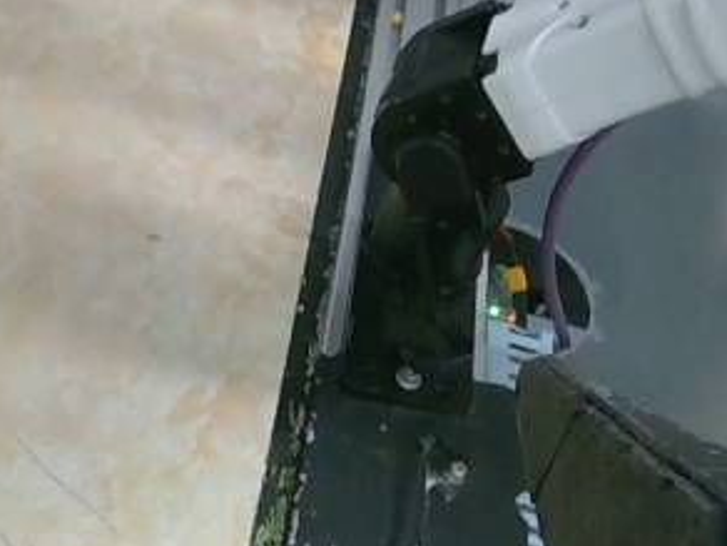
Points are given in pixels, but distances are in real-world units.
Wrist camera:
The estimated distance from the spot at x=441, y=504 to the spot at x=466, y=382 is 7.1 cm.
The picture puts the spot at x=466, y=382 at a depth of 51.9 cm.
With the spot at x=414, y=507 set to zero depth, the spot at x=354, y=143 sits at 15.1 cm.
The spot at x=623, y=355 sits 57.1 cm from the camera.
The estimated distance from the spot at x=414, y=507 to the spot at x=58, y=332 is 19.4 cm.
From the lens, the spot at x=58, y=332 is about 47.5 cm away.
